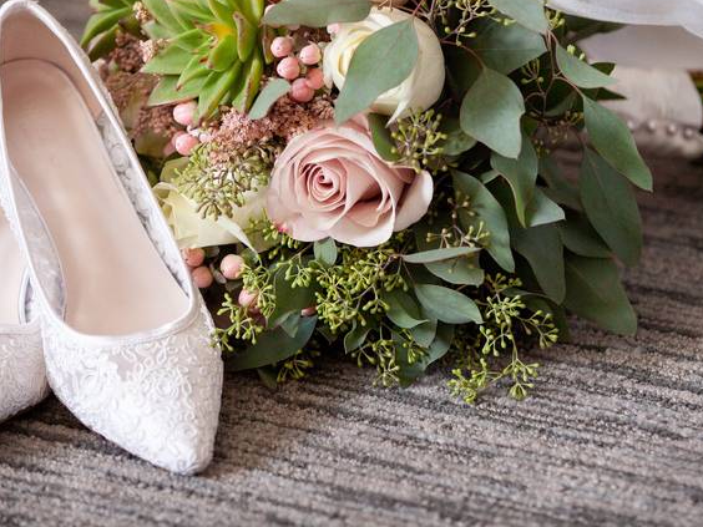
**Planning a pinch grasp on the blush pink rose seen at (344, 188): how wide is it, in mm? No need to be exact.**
70 mm

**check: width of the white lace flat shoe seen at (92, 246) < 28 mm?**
No

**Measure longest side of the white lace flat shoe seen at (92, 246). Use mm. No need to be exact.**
235 mm

